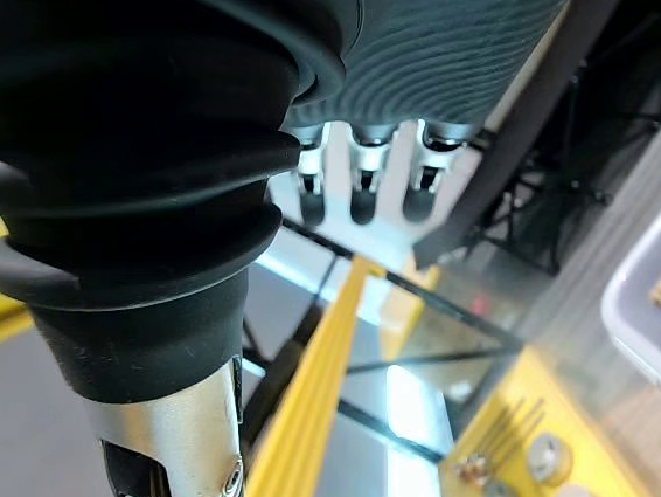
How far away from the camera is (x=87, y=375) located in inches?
2.43

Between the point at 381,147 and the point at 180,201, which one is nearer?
the point at 180,201

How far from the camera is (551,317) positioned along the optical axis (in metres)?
1.119

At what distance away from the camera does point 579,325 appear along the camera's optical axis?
39.01 inches

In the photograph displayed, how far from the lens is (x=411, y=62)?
0.076 meters

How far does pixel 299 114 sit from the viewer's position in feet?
0.298

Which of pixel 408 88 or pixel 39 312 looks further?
pixel 408 88

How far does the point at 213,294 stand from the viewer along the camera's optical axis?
0.065 metres

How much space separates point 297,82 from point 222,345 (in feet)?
0.176

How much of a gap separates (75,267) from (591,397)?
1104mm

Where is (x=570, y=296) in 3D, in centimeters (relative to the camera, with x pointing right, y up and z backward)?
(71.5, -14.5, -108.1)

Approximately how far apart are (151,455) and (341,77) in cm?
8.6

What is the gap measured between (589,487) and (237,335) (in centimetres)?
81.5

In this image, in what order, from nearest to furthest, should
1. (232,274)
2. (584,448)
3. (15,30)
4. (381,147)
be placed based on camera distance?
(15,30) < (232,274) < (381,147) < (584,448)

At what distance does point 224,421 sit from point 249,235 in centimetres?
4.8

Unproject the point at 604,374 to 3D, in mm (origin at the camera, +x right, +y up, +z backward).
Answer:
(651, -301, -856)

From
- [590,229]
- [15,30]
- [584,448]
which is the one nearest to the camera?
[15,30]

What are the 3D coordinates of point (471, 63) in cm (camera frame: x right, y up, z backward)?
(3.1, 4.1, -8.0)

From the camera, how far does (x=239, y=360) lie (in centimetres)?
8.3

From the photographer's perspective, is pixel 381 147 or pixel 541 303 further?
pixel 541 303

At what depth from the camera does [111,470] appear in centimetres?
7.3

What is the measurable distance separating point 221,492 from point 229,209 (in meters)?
0.072

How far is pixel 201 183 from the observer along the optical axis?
0.051 metres
